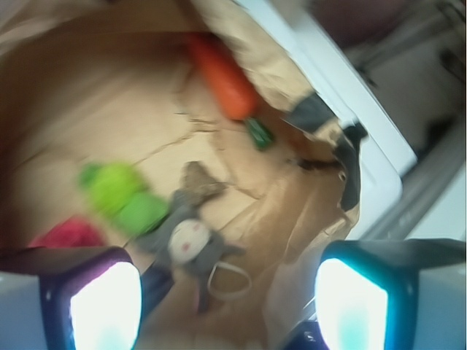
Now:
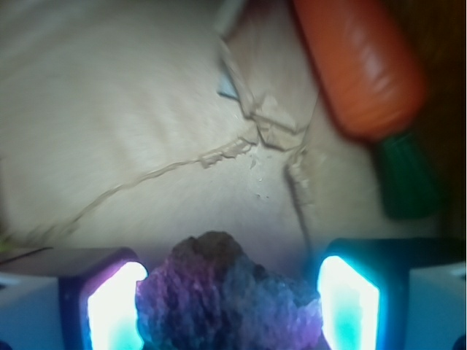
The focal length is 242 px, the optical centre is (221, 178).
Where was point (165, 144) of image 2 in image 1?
[160, 137]
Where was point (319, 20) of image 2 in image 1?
[210, 79]
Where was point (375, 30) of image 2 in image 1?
[231, 80]
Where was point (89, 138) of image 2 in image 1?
[127, 140]
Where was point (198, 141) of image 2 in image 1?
[173, 133]
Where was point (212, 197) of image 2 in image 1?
[183, 155]
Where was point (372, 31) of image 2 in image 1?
[230, 81]
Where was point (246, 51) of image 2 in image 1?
[186, 93]
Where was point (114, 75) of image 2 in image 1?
[133, 112]
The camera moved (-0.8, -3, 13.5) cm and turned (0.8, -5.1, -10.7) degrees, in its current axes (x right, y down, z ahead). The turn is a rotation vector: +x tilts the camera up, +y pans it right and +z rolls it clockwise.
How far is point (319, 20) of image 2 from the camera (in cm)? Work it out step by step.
Match in image 1: (210, 79)
Lens distortion: too large to triangulate
Estimated depth: about 7.8 cm
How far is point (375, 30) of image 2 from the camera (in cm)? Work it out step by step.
Match in image 1: (231, 80)
Lens distortion: too large to triangulate
Estimated depth: about 7.2 cm
